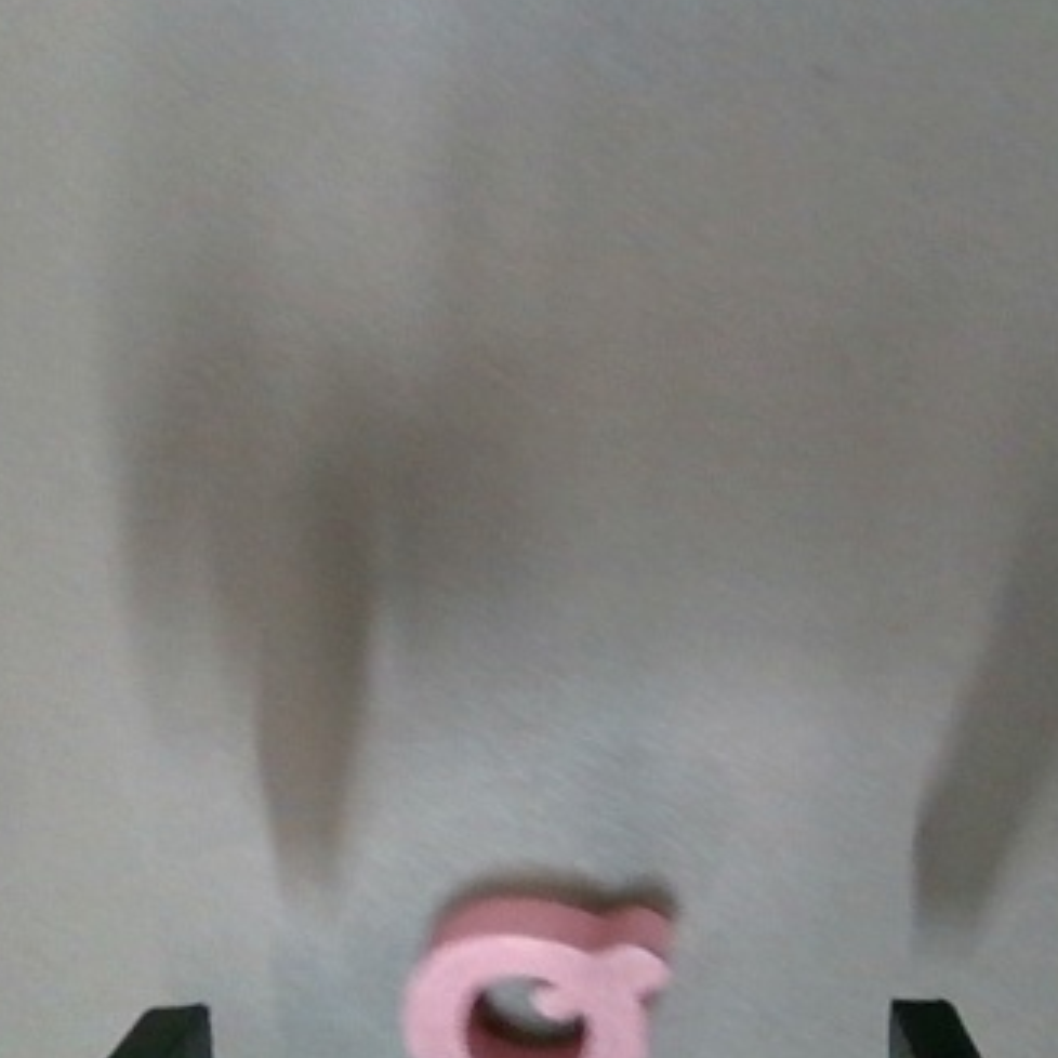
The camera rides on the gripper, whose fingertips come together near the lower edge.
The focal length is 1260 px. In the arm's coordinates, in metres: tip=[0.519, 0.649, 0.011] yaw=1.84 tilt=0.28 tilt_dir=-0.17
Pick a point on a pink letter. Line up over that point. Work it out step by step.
Pink letter: pixel (595, 968)
Where the gripper would land: (560, 992)
Offset right in the image ≈ 0.004 m
Offset up in the image ≈ 0.004 m
Image right, in the arm's axes = (cos(yaw), sin(yaw)) = (cos(1.84), sin(1.84)) = (-0.266, 0.964)
Image up, in the arm's axes = (-sin(yaw), cos(yaw)) = (-0.964, -0.266)
Move = offset right × image right + offset up × image up = 0.004 × (-0.266, 0.964) + 0.004 × (-0.964, -0.266) = (-0.005, 0.003) m
New position = tip + move = (0.519, 0.649) + (-0.005, 0.003) = (0.514, 0.652) m
Distance to move = √((-0.005)² + 0.003²) = 0.006 m
Lined up to begin with (within 0.02 m)? 0.006 < 0.02, so yes
